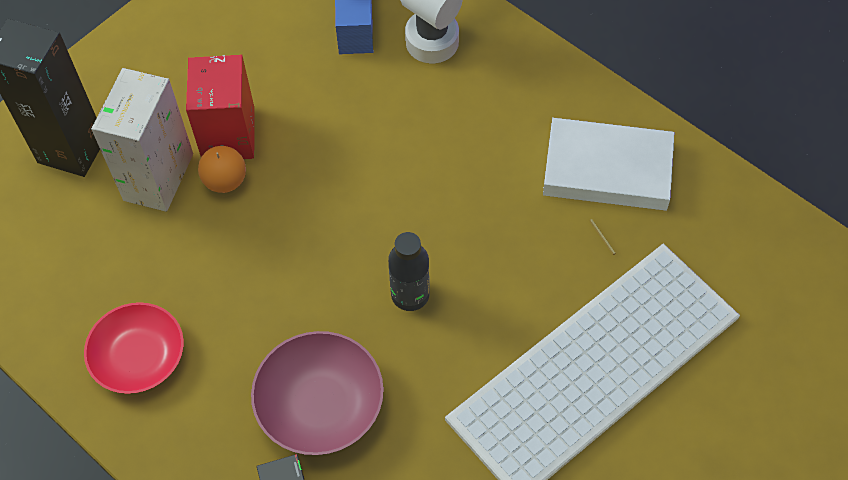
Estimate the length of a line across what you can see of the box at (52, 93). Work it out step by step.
Actual span ≈ 9.3 cm
Edge pixels: (10, 112), (81, 82)
Apparent span = √((81 - 10)² + (112 - 82)²) = 77 px
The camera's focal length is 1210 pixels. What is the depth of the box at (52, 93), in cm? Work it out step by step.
Distance = focal length × actual span / apparent span = 1210 × 9.3 / 77 = 146.1 cm
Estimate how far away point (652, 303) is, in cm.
147.3
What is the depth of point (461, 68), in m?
1.670
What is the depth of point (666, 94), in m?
2.388
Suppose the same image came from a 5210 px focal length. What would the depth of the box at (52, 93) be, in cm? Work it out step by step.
Distance = focal length × actual span / apparent span = 5210 × 9.3 / 77 = 629.3 cm
